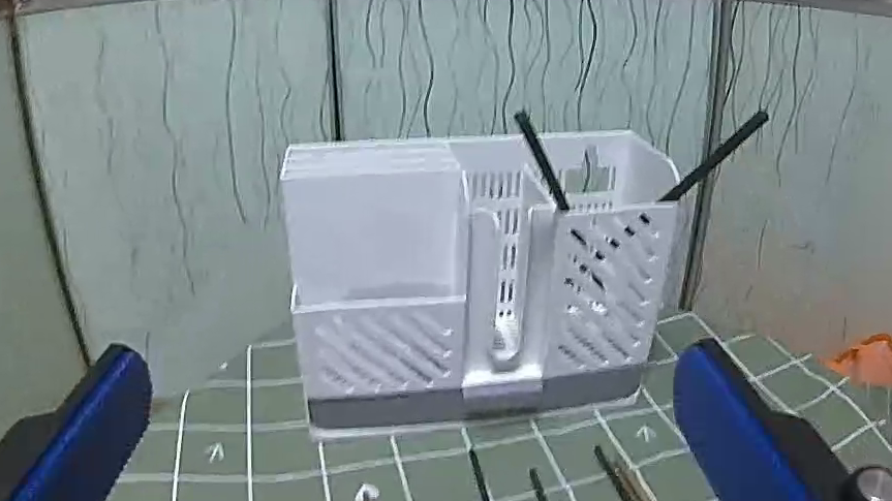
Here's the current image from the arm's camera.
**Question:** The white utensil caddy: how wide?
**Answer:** ~10 inches

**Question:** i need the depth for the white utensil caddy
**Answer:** ~15 inches

